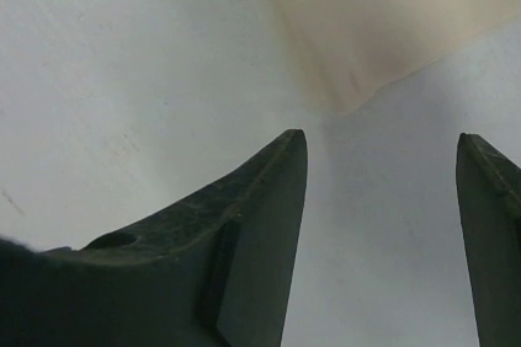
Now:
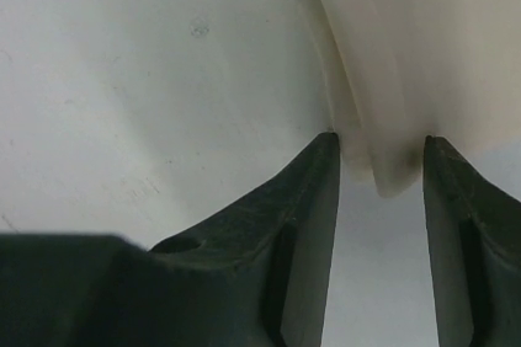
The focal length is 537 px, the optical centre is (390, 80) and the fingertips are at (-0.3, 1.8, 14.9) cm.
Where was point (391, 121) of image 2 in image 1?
[330, 43]
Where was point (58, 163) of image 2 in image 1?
[44, 128]
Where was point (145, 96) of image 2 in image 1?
[111, 49]
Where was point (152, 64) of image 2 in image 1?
[111, 16]
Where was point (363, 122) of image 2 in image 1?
[304, 44]
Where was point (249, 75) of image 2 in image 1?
[196, 15]
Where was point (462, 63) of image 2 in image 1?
out of view
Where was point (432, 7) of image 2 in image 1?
out of view
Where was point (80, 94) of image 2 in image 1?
[55, 55]
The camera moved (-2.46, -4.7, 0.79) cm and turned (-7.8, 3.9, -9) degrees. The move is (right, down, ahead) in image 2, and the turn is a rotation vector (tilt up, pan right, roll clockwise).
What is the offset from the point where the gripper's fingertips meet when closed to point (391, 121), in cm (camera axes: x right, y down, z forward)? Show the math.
Same point in image 1: (330, 43)
Lens distortion: small
Corrected for the turn = (330, 43) rotated by (7.8, -3.9, 9) degrees = (304, -44)
Parallax in y = -44 - 121 = -165 px
Pixels from centre = -44 - 80 = -124 px
Depth = (focal length * move down - pixels from centre * move ahead) / parallax = (537 * (-4.7) - (-124) * 0.79) / (-165) = (-2523.9 - (-97.96)) / (-165) = -2425.94 / (-165) = 14.7 cm
Right of the camera = (x - centre x) * depth / focal length = (391 - 390) * 14.7 / 537 = 0.0 cm
Down from the camera = (y - centre y) * depth / focal length = (121 - 80) * 14.7 / 537 = 1.1 cm
From the fingertips = (right, down, depth) - fingertips = (0.0, 1.1, 14.7) - (-0.3, 1.8, 14.9) = (0.3, -0.7, -0.2) cm
Between the fingers? yes
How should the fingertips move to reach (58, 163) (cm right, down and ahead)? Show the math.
Same point in image 1: (44, 128)
Lens distortion: small
Corrected for the turn = (44, 128) rotated by (7.8, -3.9, 9) degrees = (-9, -5)
Parallax in y = -5 - 163 = -168 px
Pixels from centre = -5 - 80 = -85 px
Depth = (focal length * move down - pixels from centre * move ahead) / parallax = (537 * (-4.7) - (-85) * 0.79) / (-168) = (-2523.9 - (-67.15)) / (-168) = -2456.75 / (-168) = 14.6 cm
Right of the camera = (x - centre x) * depth / focal length = (58 - 390) * 14.6 / 537 = -9.0 cm
Down from the camera = (y - centre y) * depth / focal length = (163 - 80) * 14.6 / 537 = 2.3 cm
From the fingertips = (right, down, depth) - fingertips = (-9.0, 2.3, 14.6) - (-0.3, 1.8, 14.9) = (-8.7, 0.5, -0.3) cm
Between the fingers? no
